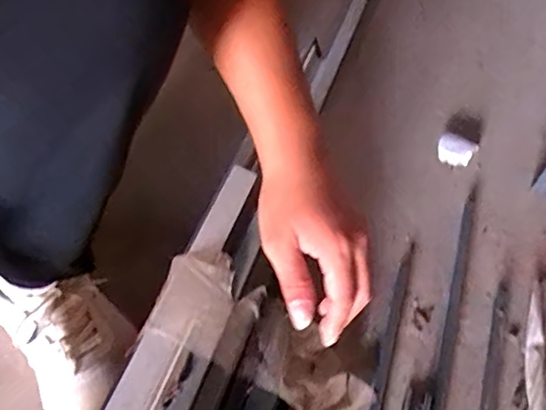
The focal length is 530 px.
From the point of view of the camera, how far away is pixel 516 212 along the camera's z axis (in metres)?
0.696

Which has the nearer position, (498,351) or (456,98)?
(498,351)

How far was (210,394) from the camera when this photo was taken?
1.360 feet

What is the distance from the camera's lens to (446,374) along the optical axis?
55.5 cm

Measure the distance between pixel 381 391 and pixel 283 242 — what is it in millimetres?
229

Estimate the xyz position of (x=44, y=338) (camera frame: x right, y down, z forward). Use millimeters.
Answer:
(-208, 121, 481)

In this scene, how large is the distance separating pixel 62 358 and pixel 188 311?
0.141 metres

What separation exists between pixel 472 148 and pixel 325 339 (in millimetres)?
425

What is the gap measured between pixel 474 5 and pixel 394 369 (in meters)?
0.772

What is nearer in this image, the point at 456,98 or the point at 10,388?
the point at 10,388

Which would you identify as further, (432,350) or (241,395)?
(432,350)

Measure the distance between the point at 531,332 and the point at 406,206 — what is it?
0.691ft

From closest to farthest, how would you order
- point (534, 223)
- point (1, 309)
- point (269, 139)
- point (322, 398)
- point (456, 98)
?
point (269, 139)
point (322, 398)
point (1, 309)
point (534, 223)
point (456, 98)

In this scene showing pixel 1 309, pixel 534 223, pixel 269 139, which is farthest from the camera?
pixel 534 223

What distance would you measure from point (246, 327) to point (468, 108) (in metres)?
0.554

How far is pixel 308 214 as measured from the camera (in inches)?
16.03

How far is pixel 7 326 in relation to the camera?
560 mm

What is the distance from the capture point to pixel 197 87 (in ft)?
2.395

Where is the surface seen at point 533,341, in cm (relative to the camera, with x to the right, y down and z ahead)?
(28.0, 14.6, 56.7)

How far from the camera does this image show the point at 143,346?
16.56 inches

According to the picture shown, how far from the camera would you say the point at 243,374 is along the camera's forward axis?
0.453m

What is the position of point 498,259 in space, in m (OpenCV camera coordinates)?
(0.277, 0.067, 0.647)

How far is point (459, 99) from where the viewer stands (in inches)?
32.77
